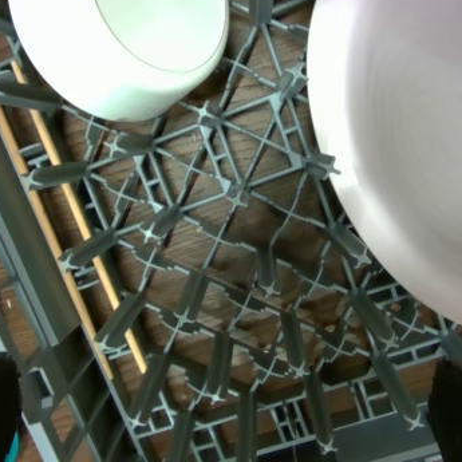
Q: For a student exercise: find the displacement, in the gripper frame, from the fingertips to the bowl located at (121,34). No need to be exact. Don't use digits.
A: Five centimetres left, then seven centimetres up, then fifteen centimetres forward.
